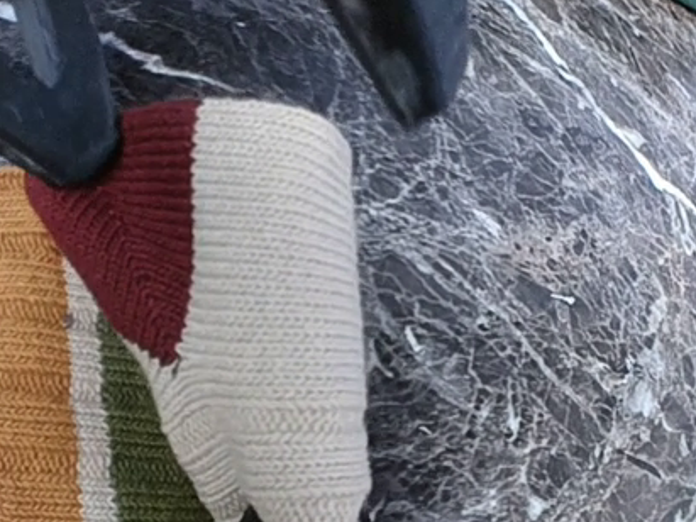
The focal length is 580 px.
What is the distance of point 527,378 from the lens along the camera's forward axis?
0.135 m

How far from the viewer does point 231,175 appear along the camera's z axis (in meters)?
0.077

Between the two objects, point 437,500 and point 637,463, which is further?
point 637,463

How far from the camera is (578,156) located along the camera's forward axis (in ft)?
0.573

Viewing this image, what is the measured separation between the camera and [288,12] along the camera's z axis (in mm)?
148

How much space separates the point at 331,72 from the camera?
145 millimetres

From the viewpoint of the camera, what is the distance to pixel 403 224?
136 mm

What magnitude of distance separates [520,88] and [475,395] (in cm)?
10.1

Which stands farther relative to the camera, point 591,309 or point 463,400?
point 591,309

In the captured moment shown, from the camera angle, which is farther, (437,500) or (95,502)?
(437,500)

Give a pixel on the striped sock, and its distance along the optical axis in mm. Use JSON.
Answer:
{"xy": [93, 410], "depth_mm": 88}

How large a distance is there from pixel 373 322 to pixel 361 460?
50 millimetres

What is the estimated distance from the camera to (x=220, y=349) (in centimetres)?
7.4

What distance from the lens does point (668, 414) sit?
0.153 meters

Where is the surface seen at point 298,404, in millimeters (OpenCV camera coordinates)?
(-6, 18, 72)

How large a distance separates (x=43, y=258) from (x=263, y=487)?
56 millimetres

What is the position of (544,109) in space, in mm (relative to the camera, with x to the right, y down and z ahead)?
(63, -49, 176)

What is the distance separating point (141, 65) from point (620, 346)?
0.146 meters
